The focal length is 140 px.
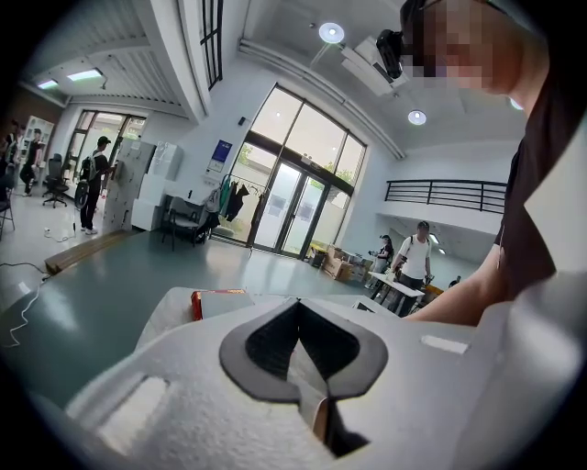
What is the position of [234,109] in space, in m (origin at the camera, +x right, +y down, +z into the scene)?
(-1.330, -2.659, 2.306)

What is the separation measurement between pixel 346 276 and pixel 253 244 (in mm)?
2541

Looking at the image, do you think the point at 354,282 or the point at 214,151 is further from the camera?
the point at 354,282

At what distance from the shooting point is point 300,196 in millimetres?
3585

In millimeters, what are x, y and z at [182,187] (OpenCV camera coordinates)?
(-2282, -883, 2301)

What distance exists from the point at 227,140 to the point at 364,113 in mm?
3764

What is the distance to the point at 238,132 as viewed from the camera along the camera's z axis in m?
2.485

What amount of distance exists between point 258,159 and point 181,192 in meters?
1.848

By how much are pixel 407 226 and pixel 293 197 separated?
4.857 meters

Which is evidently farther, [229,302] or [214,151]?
[214,151]

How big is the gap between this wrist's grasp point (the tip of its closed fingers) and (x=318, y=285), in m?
2.806

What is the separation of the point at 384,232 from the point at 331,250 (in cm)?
266.1

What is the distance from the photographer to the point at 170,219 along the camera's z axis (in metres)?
1.720

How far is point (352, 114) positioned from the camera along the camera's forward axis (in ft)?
10.398

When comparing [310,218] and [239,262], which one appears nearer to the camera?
[239,262]

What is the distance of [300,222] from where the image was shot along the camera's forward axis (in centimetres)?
374.0

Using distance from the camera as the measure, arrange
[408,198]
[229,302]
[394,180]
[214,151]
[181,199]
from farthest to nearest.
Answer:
[394,180]
[408,198]
[214,151]
[181,199]
[229,302]

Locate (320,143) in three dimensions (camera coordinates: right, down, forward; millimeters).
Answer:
(712, -2453, 3479)

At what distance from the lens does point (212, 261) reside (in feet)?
6.614

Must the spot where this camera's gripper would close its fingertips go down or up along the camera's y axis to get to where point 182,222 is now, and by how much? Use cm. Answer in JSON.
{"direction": "up", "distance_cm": 18.7}

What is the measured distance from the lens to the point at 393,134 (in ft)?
12.195

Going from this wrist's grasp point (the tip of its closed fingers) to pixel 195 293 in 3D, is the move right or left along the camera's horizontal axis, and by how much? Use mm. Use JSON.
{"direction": "left", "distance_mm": 283}

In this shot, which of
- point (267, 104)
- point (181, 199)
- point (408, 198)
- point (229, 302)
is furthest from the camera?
point (408, 198)

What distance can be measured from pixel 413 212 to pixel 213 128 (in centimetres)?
553.9

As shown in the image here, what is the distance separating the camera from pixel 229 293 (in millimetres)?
380

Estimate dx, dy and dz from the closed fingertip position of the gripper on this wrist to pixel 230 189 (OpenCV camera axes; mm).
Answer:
(-1275, -870, 2411)

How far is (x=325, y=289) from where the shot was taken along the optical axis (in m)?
2.582
